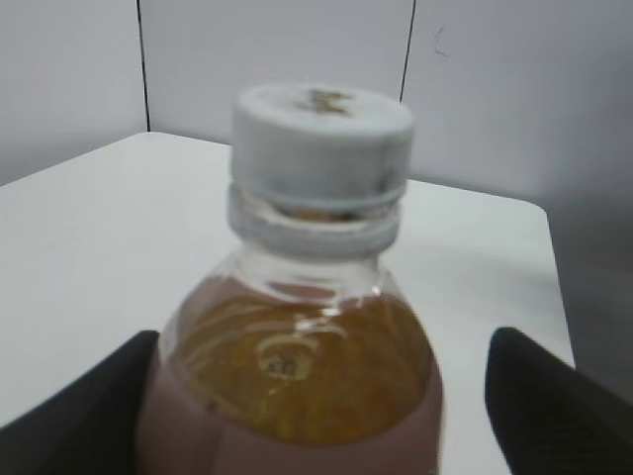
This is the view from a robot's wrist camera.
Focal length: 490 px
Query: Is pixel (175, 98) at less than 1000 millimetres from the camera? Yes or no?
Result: yes
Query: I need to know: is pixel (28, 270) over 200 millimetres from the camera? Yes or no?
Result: yes
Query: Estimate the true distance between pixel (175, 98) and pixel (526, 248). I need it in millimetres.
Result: 530 millimetres
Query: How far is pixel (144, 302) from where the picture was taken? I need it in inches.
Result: 14.5 inches
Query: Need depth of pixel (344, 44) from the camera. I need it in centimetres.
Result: 61.2 centimetres
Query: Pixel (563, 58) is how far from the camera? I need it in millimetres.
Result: 535 millimetres
